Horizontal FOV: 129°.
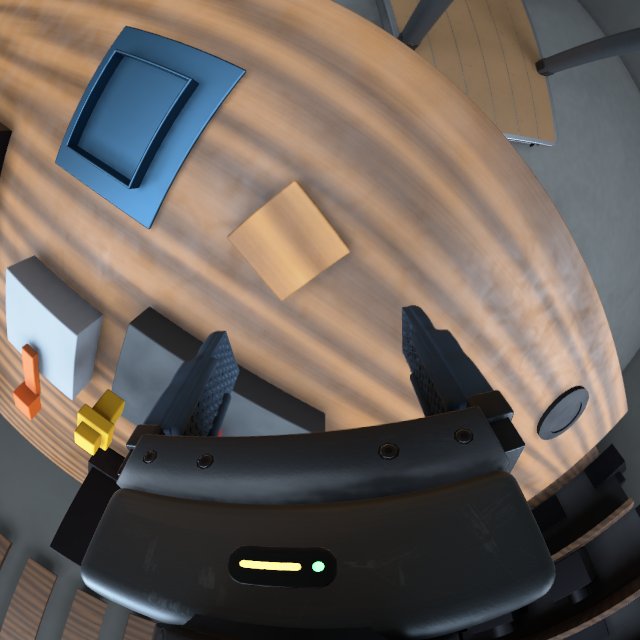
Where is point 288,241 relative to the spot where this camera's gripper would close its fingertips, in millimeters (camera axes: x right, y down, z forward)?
(-21, -71, 57)

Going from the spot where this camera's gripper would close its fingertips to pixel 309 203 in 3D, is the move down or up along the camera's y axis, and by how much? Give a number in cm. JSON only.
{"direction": "up", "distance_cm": 9.7}

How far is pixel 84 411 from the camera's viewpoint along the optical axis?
6.72 inches

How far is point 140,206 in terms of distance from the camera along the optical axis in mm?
202

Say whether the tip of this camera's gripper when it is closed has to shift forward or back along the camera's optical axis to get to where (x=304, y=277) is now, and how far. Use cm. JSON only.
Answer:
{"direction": "forward", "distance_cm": 7.0}

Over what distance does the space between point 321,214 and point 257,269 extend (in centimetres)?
6.6

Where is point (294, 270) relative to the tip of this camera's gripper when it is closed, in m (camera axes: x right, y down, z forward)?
(-0.017, -0.050, 0.067)

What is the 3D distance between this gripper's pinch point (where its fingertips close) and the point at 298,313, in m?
0.102

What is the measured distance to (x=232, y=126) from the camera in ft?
0.592

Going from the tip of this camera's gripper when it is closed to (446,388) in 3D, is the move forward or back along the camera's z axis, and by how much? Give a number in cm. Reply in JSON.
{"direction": "back", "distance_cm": 6.8}

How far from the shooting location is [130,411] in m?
0.263

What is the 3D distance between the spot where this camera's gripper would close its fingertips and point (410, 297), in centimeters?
12.7

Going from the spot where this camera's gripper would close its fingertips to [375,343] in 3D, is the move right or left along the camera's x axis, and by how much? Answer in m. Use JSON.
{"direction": "right", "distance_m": 0.055}

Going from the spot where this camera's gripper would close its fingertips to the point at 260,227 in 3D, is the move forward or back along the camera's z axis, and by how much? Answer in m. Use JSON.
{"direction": "forward", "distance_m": 0.052}

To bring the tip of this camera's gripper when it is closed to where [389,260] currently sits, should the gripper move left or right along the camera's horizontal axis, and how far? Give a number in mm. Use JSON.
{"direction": "right", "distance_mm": 61}

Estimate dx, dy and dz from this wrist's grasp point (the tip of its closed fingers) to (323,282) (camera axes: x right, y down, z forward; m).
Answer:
(0.006, -0.043, 0.086)

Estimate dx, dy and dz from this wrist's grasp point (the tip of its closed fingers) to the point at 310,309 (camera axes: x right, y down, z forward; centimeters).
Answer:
(-0.6, -2.1, 9.7)

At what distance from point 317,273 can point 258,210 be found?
0.067 m

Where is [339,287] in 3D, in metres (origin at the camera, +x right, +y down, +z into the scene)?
(0.017, -0.028, 0.241)

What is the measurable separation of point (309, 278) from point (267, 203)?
0.221ft
